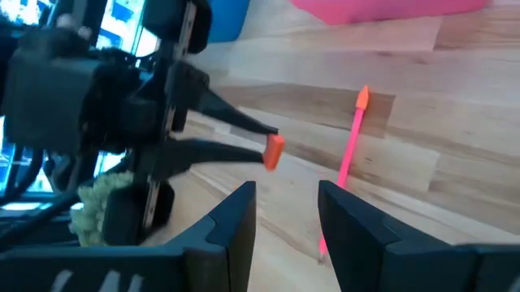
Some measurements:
Move the jaws to point at the pink pen: how far each way, in inches? Use a full sentence.
Answer:
In the wrist camera view, aligning the jaws with the pink pen takes a move of 3.5 inches right and 0.4 inches up.
What's the distance from my viewpoint to the pink pen, in inches? Use a full sentence.
Answer:
Looking through the camera, the pink pen is about 10.6 inches away.
